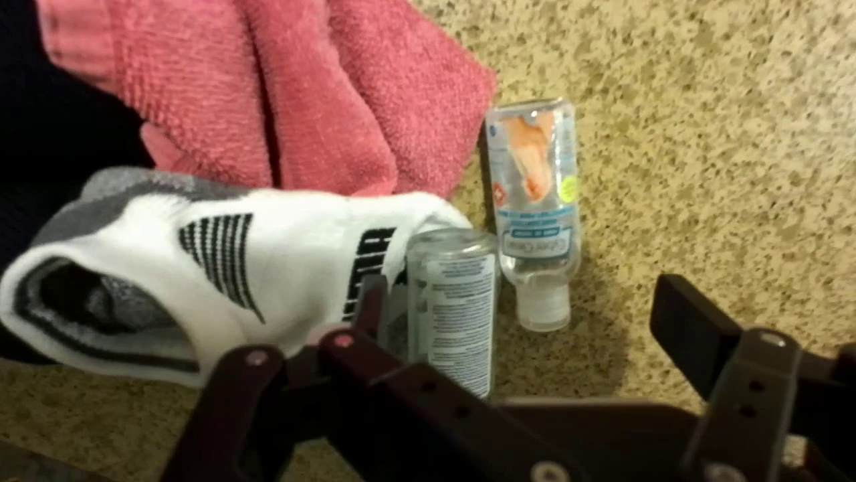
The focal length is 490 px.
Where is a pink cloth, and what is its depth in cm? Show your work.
Position in the image: (298, 94)
Opposite edges: (105, 90), (490, 99)
Apparent size = √((490 − 105)² + (99 − 90)²) = 385 px
Actual size ≈ 12.8 cm
Distance = focal length × actual size / apparent size = 490 × 12.8 / 385 = 16.3 cm
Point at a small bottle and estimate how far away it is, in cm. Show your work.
Position in the image: (453, 260)
Opposite edges: (408, 313), (495, 313)
Apparent size = 495 − 408 = 87 px
Actual size ≈ 3.5 cm
Distance = focal length × actual size / apparent size = 490 × 3.5 / 87 = 19.7 cm
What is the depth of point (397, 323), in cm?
21.3
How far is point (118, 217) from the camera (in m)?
0.134
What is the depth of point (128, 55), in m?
0.115
